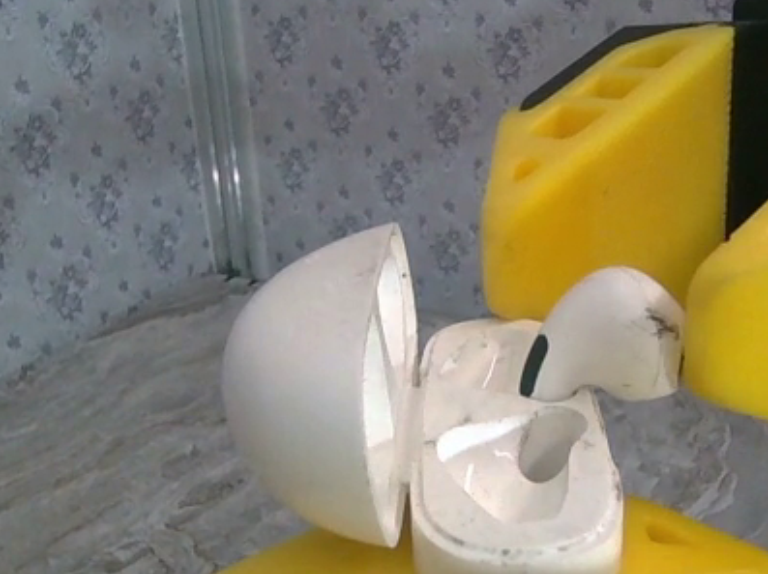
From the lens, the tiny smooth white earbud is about 7.1 cm away.
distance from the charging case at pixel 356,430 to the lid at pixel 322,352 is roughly 0.8 cm
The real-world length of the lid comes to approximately 2.6 cm.
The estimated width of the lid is 1.8 cm.
